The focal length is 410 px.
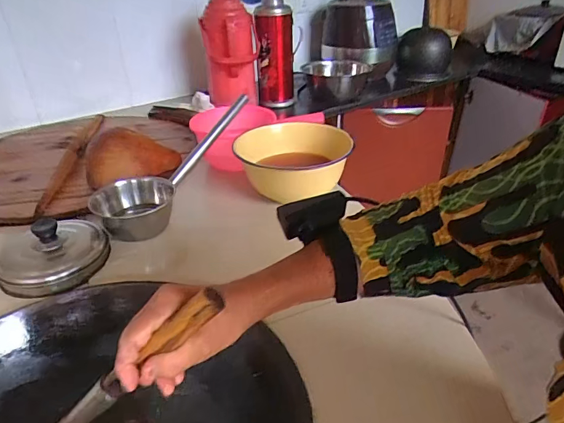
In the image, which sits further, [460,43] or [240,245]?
[460,43]

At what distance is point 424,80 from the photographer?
5.691 ft

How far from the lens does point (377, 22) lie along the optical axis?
1.708 meters

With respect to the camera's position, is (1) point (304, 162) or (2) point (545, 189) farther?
(1) point (304, 162)

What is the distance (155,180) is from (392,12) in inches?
54.81

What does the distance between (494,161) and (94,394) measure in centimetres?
38.5

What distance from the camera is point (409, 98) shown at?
1.680 meters

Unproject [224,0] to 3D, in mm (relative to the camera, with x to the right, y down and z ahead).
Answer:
(-175, -645, 1251)

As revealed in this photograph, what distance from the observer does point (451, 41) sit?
74.08 inches

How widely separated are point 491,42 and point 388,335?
1.855 meters

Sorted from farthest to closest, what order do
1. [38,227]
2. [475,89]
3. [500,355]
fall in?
1. [475,89]
2. [500,355]
3. [38,227]

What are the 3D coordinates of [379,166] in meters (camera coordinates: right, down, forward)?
(0.399, -0.184, 1.671)

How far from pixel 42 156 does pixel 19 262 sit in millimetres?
526

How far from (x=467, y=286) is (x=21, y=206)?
873 millimetres

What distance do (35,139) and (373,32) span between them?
1.326 m

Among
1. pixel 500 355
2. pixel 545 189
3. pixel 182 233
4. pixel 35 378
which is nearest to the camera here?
pixel 545 189

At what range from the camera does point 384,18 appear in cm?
172.3

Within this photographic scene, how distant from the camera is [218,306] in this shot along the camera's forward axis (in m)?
0.314

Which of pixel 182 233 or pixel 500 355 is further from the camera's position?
pixel 500 355

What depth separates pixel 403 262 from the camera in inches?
15.40

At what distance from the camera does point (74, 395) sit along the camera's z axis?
0.590 metres

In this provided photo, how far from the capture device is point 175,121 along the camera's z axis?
1.307 m

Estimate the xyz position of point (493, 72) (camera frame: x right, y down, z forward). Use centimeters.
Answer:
(94.7, -62.1, 183.3)
